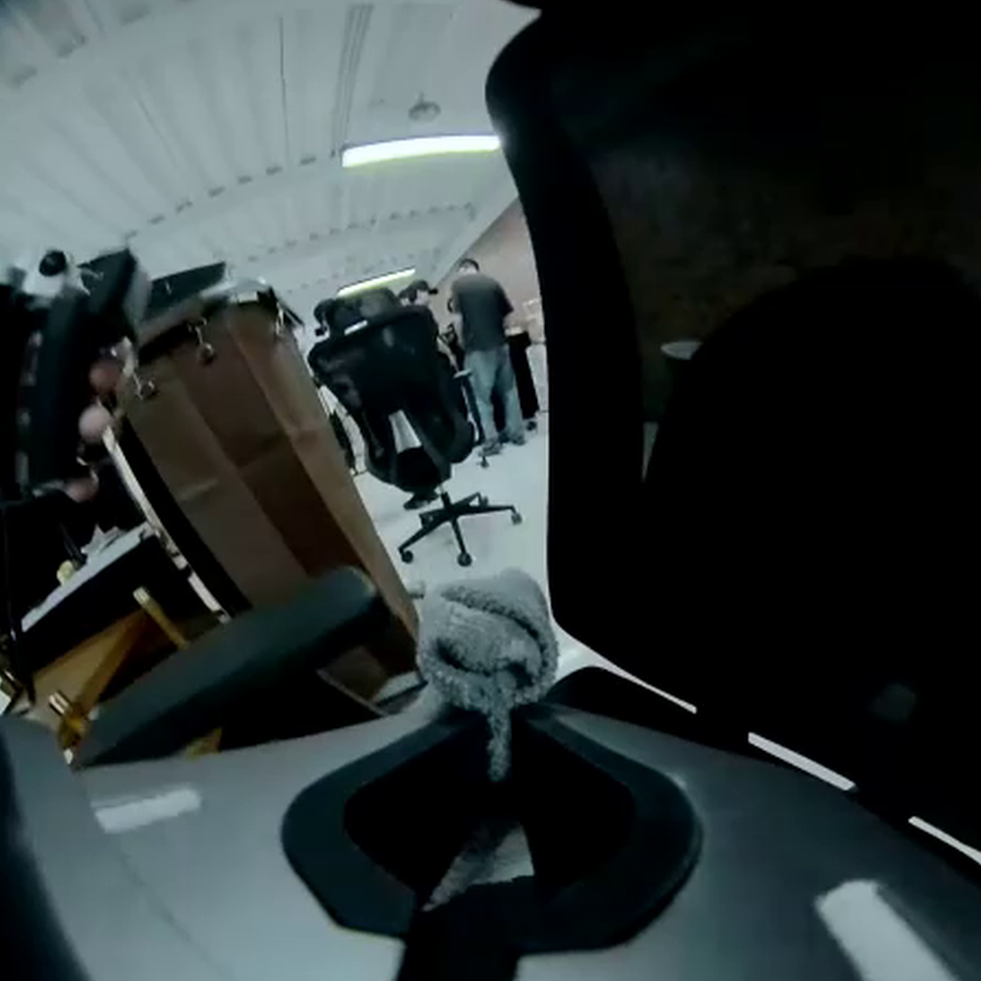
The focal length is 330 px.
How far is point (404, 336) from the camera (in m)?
1.09
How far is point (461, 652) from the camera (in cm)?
9.7
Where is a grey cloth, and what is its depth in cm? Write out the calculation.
Location: (505, 674)
Edges: (446, 699), (552, 627)
Size in pixels = sqrt((552 - 446)**2 + (699 - 627)**2) = 128 px
True size ~ 4.0 cm
Distance = focal length * true size / size in pixels = 330 * 4.0 / 128 = 10.3 cm
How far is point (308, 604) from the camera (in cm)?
18.8
